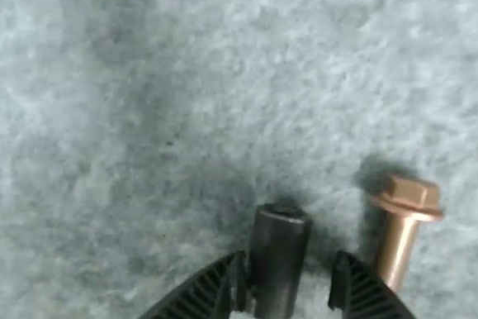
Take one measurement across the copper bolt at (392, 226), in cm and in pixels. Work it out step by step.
Physical size ~ 2.8 cm
Opposite edges: (374, 257), (421, 180)
Apparent size = sqrt((421 - 374)**2 + (257 - 180)**2) = 90 px
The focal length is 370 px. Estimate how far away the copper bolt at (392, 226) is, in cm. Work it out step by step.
Distance = focal length * physical size / apparent size = 370 * 2.8 / 90 = 11.5 cm
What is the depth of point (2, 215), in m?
0.15
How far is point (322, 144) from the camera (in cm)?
12.1
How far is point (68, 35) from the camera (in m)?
0.14
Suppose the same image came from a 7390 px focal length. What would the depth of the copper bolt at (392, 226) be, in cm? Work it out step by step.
Distance = focal length * physical size / apparent size = 7390 * 2.8 / 90 = 229.9 cm
